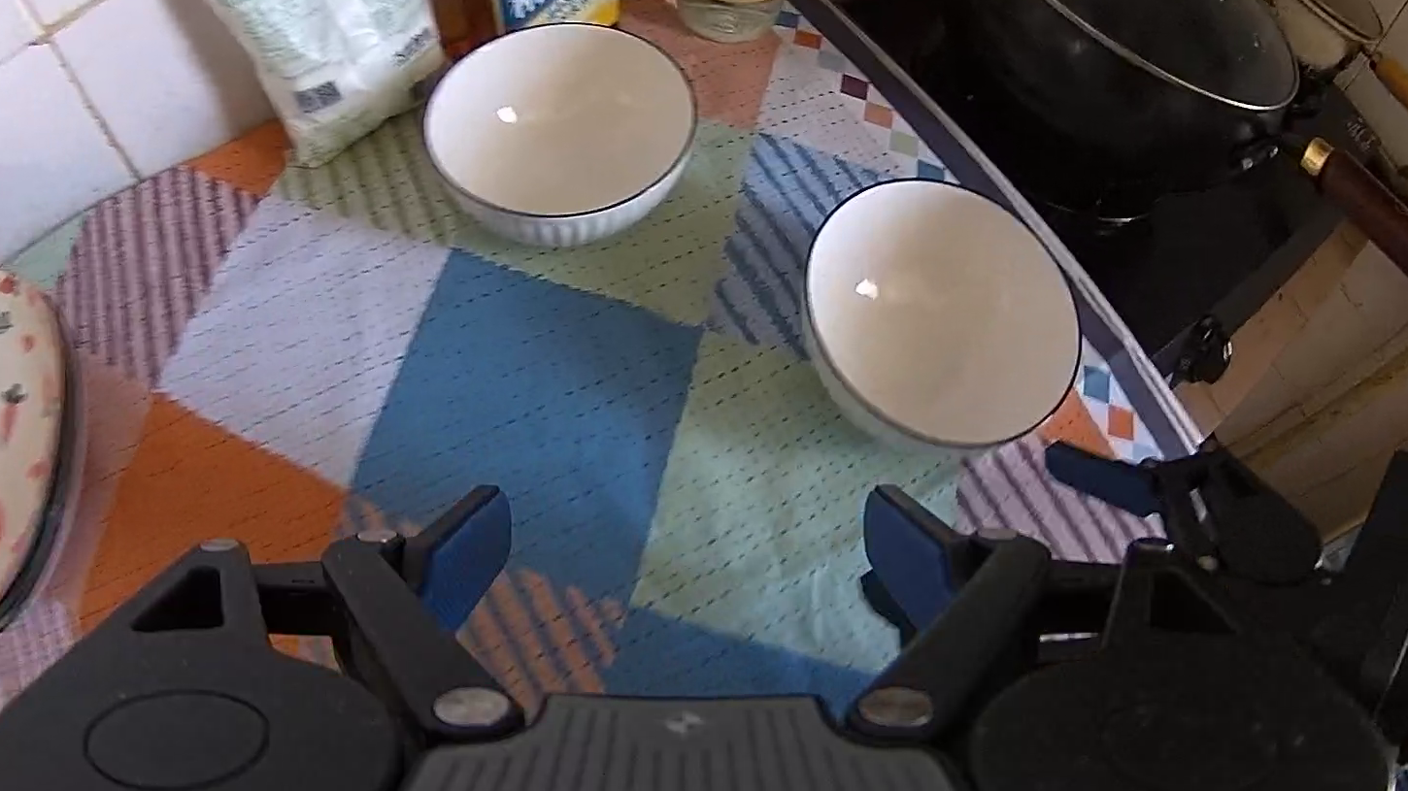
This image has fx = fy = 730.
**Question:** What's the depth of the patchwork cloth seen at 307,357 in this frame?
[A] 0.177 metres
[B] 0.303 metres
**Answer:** [B]

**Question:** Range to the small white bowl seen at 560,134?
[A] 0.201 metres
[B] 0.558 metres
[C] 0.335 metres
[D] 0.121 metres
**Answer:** [C]

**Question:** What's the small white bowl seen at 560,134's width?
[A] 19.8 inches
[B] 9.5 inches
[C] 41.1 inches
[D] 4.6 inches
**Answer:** [D]

